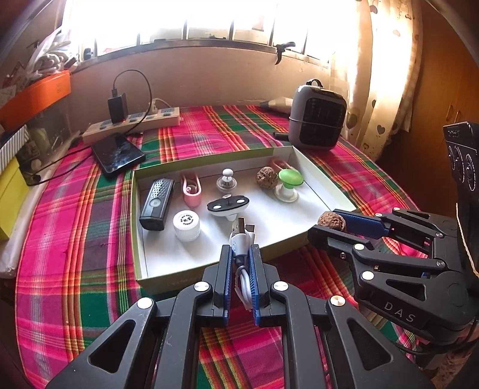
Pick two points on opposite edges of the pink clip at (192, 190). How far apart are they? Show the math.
Real span ≈ 2.2 cm
Endpoints: (182, 191), (201, 190)
Apparent span = √((201 - 182)² + (191 - 190)²) = 19 px
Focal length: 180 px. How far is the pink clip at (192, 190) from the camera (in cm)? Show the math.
Distance from the camera = focal length · real span / apparent span = 180 · 2.2 / 19 = 20.8 cm
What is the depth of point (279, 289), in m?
0.075
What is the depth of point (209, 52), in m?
0.409
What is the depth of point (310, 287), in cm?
16.0
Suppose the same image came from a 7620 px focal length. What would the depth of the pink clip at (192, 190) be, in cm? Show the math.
Distance from the camera = focal length · real span / apparent span = 7620 · 2.2 / 19 = 882.3 cm
